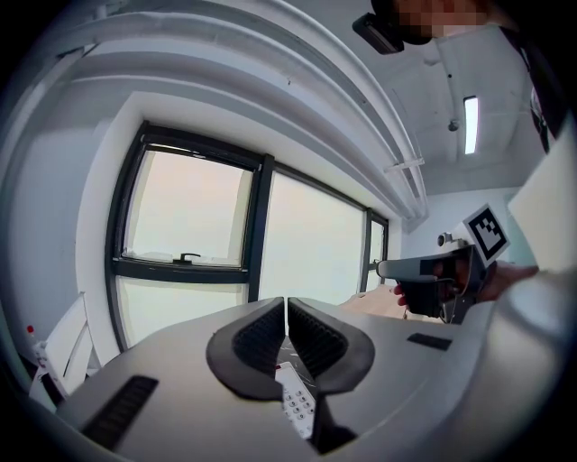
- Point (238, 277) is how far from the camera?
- ~33.6 inches
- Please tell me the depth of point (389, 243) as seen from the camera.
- ~83.3 inches
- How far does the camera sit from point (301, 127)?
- ~32.5 inches
